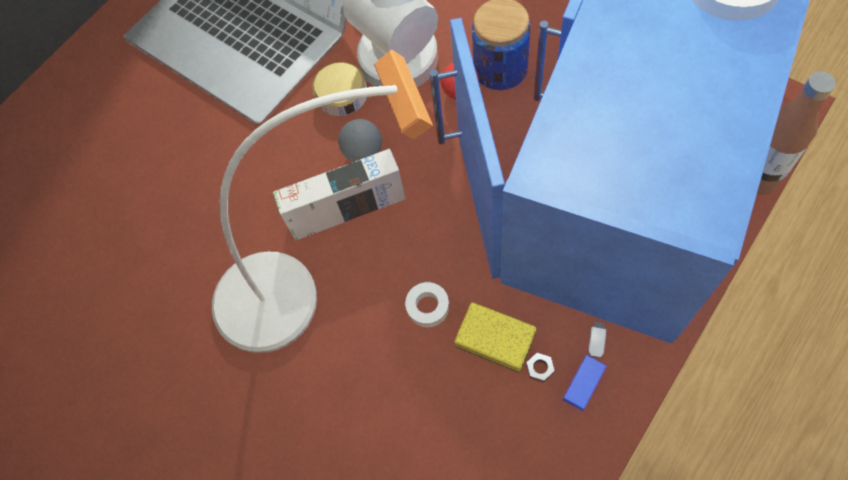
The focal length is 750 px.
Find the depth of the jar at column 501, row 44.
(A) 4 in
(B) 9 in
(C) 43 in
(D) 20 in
(C) 43 in
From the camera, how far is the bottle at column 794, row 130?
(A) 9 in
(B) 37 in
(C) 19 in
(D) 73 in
(B) 37 in
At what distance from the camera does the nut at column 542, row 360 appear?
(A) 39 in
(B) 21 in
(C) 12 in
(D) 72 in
(A) 39 in
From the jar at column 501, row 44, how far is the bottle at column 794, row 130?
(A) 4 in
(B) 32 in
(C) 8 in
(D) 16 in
(D) 16 in
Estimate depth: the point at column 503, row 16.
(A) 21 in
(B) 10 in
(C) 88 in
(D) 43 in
(D) 43 in
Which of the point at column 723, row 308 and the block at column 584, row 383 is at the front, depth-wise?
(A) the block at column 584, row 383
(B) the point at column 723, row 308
(A) the block at column 584, row 383
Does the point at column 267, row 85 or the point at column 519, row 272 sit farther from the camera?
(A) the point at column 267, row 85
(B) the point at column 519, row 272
(A) the point at column 267, row 85
